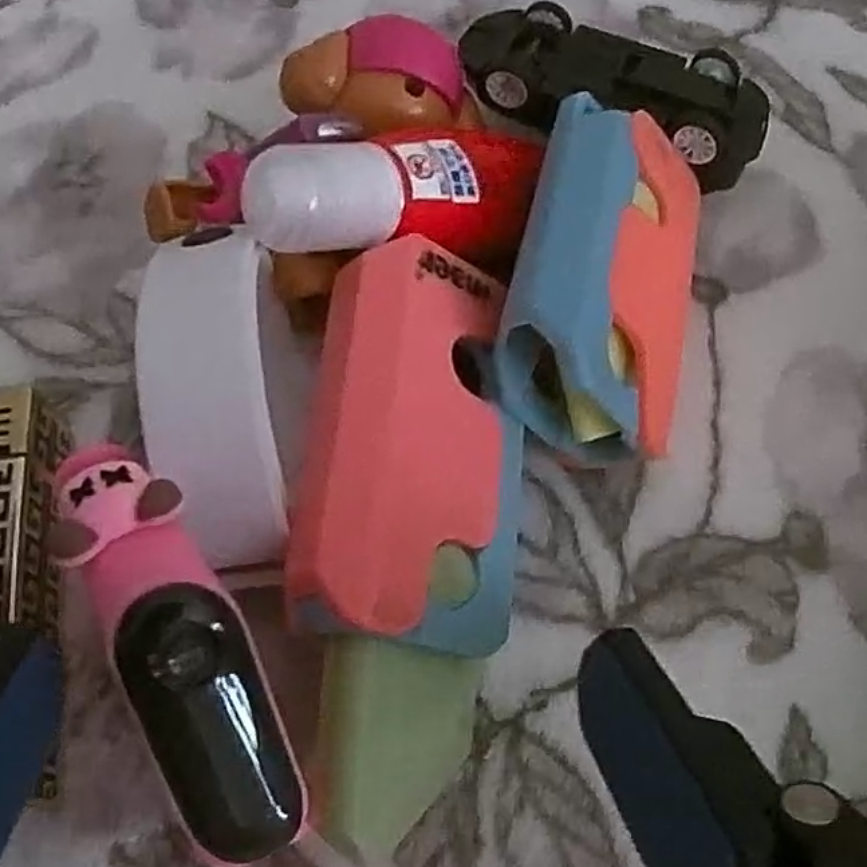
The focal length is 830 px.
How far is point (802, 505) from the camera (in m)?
0.142
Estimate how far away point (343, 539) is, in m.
0.121
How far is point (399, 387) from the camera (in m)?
0.132
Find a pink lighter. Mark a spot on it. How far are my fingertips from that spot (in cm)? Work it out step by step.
Where the fingertips would meet: at (320, 638), depth ≈ 12.9 cm
Pink lighter: at (176, 630), depth ≈ 9.7 cm
Ahead = object depth - fingertip depth = 9.7 - 12.9 = -3.2 cm
Right of the fingertips ≈ -1.8 cm
Down from the fingertips ≈ -1.0 cm
Distance = √(ahead² + right² + down²) = √((-3.2)² + (-1.8)² + (-1.0)²) = 3.8 cm
